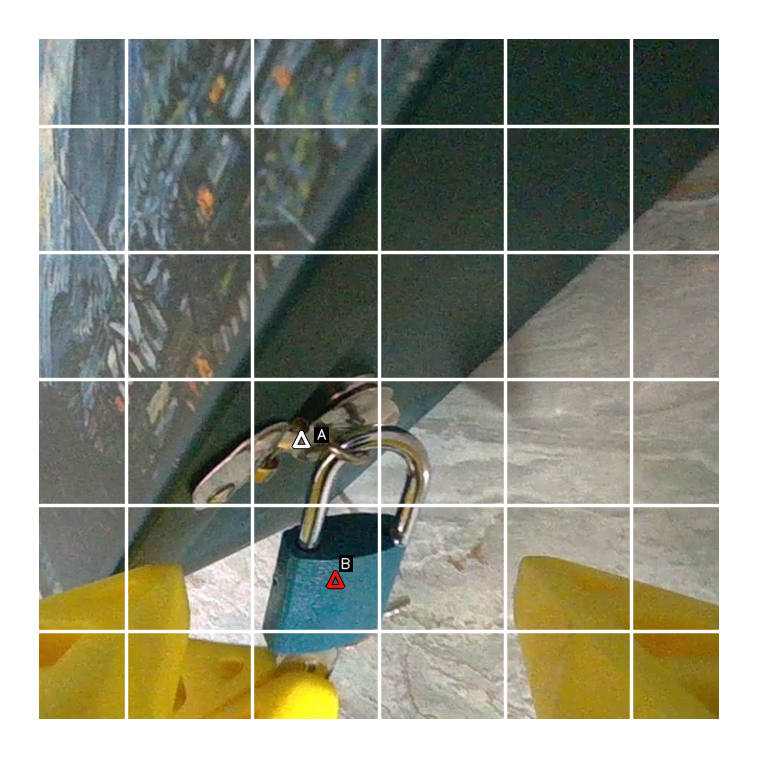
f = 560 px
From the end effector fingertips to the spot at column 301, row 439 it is 28 millimeters.
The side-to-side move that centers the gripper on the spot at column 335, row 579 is 3 millimeters to the left.
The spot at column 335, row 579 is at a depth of 99 millimeters.
